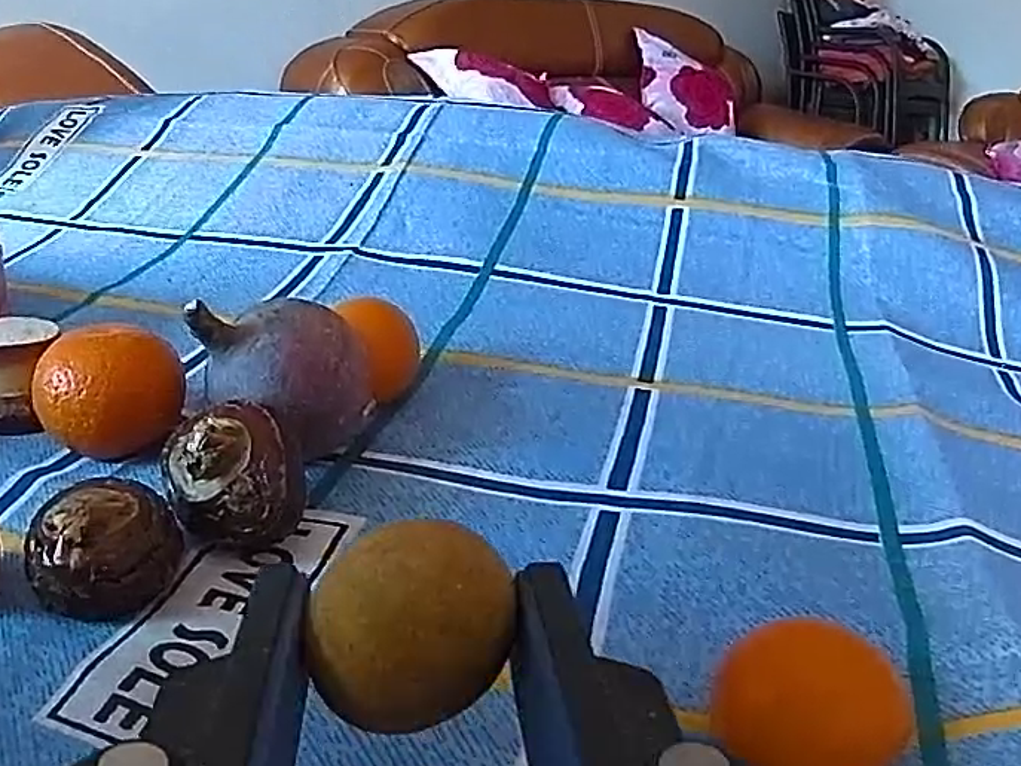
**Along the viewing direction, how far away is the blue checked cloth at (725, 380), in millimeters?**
Around 309mm.

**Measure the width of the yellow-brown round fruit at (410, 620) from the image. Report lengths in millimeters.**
25mm wide.

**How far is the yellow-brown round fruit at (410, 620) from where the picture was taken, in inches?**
It's roughly 4.1in from the lens.

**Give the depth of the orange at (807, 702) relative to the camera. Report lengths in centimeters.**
I'd estimate 13.9cm.

